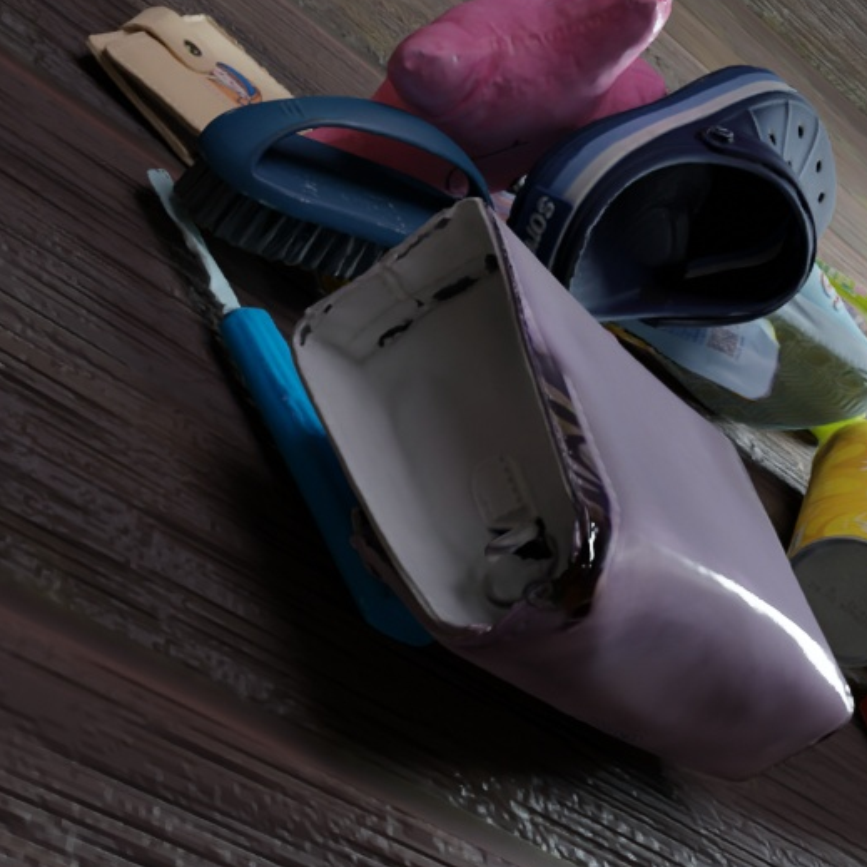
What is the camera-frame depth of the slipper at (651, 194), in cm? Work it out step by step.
Edge pixels: (516, 194), (834, 194)
Actual size across the line of sight ≈ 14.7 cm
Size in pixels = 834 - 516 = 318 px
Focal length ≈ 1530 px
Depth = focal length * actual size / size in pixels = 1530 * 14.7 / 318 = 70.7 cm
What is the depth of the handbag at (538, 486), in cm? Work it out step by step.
Edge pixels: (339, 288), (803, 751)
Actual size across the line of sight ≈ 22.3 cm
Size in pixels = sqrt((803 - 339)^2 + (751 - 288)^2) = 655 px
Depth = focal length * actual size / size in pixels = 1530 * 22.3 / 655 = 52.1 cm
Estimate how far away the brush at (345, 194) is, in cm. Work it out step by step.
Edge pixels: (220, 115), (485, 198)
Actual size across the line of sight ≈ 11.3 cm
Size in pixels = sqrt((485 - 220)^2 + (198 - 115)^2) = 278 px
Depth = focal length * actual size / size in pixels = 1530 * 11.3 / 278 = 62.2 cm
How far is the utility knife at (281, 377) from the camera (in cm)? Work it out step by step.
Edge pixels: (165, 171), (410, 643)
Actual size across the line of sight ≈ 19.2 cm
Size in pixels = sqrt((410 - 165)^2 + (643 - 171)^2) = 532 px
Depth = focal length * actual size / size in pixels = 1530 * 19.2 / 532 = 55.2 cm
